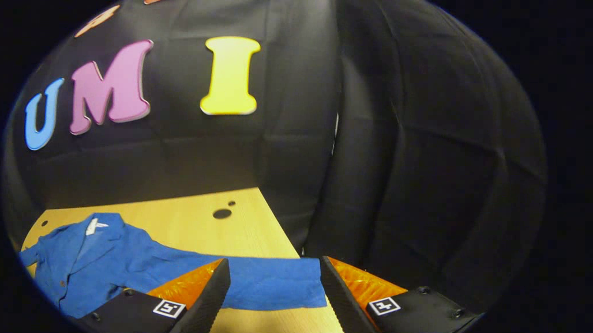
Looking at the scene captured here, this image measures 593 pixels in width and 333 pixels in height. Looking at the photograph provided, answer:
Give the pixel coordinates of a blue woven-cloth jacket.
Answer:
(104, 260)

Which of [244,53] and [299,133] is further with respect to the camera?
[299,133]

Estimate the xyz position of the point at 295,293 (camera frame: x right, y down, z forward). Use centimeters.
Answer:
(0.7, 23.1, 23.2)

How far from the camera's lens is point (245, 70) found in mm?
477

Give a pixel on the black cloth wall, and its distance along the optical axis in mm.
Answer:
(421, 162), 452 mm

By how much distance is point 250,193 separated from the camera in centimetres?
61.7

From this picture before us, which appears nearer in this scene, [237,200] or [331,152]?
[237,200]

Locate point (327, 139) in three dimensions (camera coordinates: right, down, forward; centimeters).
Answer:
(12.5, -12.0, 71.2)

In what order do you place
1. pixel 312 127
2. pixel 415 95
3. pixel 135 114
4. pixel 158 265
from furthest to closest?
pixel 312 127 > pixel 415 95 > pixel 135 114 > pixel 158 265

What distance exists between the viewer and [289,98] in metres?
0.580

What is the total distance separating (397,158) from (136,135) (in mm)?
800

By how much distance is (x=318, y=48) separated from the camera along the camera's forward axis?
0.553 metres

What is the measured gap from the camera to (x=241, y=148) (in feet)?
1.887

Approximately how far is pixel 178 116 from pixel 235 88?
0.192m

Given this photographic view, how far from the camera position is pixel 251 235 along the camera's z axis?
38.5 centimetres

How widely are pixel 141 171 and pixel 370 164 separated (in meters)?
0.775

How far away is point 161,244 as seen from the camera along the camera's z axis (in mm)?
297

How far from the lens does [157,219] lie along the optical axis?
391 millimetres

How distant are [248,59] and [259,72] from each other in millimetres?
62
